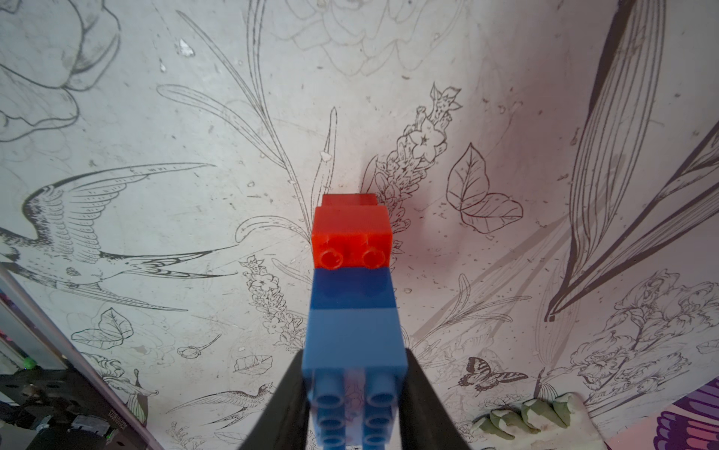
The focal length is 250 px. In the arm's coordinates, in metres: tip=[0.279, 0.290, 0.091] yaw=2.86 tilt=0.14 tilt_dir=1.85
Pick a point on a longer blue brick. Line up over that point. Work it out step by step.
Longer blue brick: pixel (354, 335)
Spot straight below the gripper: (354, 365)
Error right in the picture: about -0.001 m
Error up in the picture: about 0.018 m
Picture right, in the arm's axes = (cos(yaw), sin(yaw)) = (cos(2.86), sin(2.86)) = (-0.961, 0.278)
Picture up, in the arm's axes = (-sin(yaw), cos(yaw)) = (-0.278, -0.961)
Move = error right * picture right + error up * picture up = -0.001 * (-0.961, 0.278) + 0.018 * (-0.278, -0.961) = (-0.004, -0.018) m
Goal = tip + move = (0.279, 0.290) + (-0.004, -0.018) = (0.275, 0.272) m
Distance to move = sqrt((-0.004)^2 + (-0.018)^2) = 0.018 m
Lined up before the move (within 0.02 m)? 0.018 < 0.02, so yes
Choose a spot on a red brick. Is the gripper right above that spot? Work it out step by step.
Red brick: pixel (352, 233)
Spot straight below the gripper: (354, 365)
Error right in the picture: about 0.000 m
Error up in the picture: about 0.035 m
Picture right, in the arm's axes = (cos(yaw), sin(yaw)) = (cos(2.86), sin(2.86)) = (-0.961, 0.278)
Picture up, in the arm's axes = (-sin(yaw), cos(yaw)) = (-0.278, -0.961)
Move = error right * picture right + error up * picture up = 0.000 * (-0.961, 0.278) + 0.035 * (-0.278, -0.961) = (-0.010, -0.034) m
Goal = tip + move = (0.279, 0.290) + (-0.010, -0.034) = (0.269, 0.256) m
Distance to move = sqrt((-0.010)^2 + (-0.034)^2) = 0.035 m
Lined up (within 0.02 m)? 0.035 >= 0.02, so no
